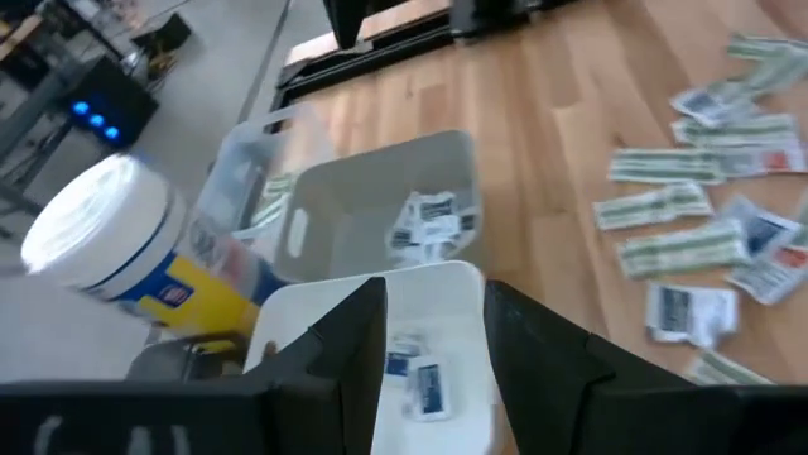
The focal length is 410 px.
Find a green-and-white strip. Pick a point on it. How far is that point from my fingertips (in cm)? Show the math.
Where the fingertips would meet: at (444, 302), depth ≈ 11.0 cm
Green-and-white strip: at (708, 247), depth ≈ 31.2 cm
Forward = object depth − fingertip depth = 31.2 − 11.0 = 20.2 cm
Right of the fingertips ≈ 22.3 cm
Down from the fingertips ≈ -0.7 cm
Total distance = √(forward² + right² + down²) = √(20.2² + 22.3² + (-0.7)²) = 30.1 cm
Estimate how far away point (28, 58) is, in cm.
294.1
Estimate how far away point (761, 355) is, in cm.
26.6
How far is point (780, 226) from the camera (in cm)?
30.2
